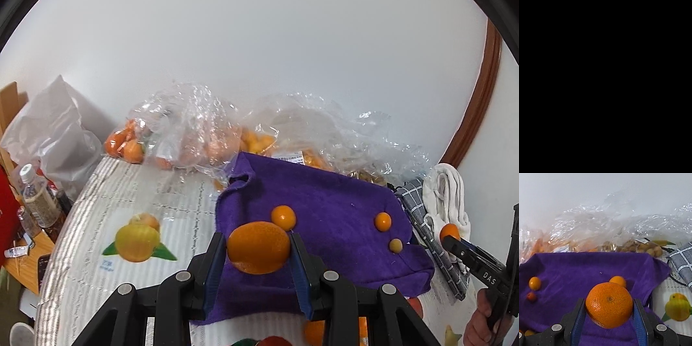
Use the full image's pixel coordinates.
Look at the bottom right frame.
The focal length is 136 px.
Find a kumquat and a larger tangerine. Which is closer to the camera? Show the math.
Kumquat: at (534, 283), depth ≈ 28.5 cm
Larger tangerine: at (609, 305), depth ≈ 10.0 cm
Depths: 10.0 < 28.5
Answer: larger tangerine
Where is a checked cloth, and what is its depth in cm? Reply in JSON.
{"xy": [691, 261], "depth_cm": 25.0}
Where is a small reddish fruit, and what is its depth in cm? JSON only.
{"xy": [531, 297], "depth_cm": 26.2}
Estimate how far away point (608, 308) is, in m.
0.099
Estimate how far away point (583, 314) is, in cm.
10.2
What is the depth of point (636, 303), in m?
0.107
